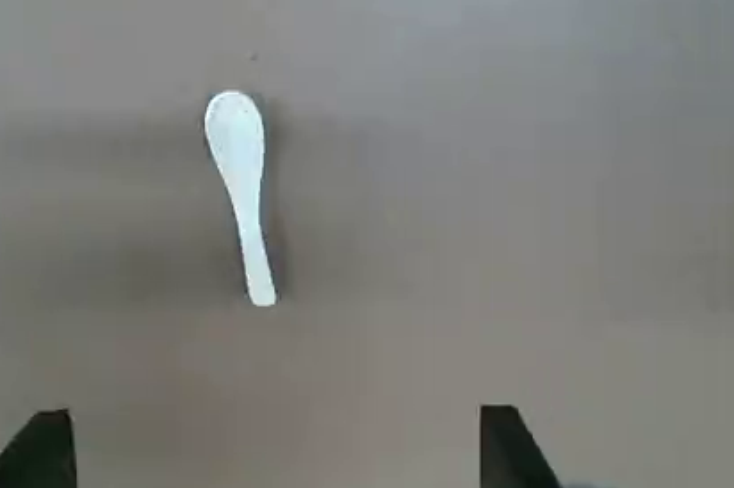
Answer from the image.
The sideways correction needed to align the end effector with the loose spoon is 4.5cm left.
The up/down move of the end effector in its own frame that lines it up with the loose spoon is 1.0cm up.
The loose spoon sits 44.4cm from the camera.
